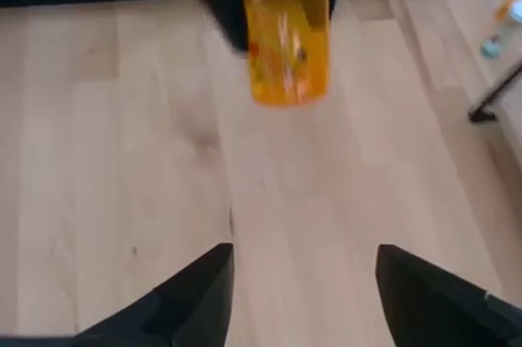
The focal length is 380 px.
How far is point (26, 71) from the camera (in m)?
0.391
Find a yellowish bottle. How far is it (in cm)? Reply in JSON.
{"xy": [286, 14], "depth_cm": 15.1}
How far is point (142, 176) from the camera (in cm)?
36.0
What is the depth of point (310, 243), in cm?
35.0
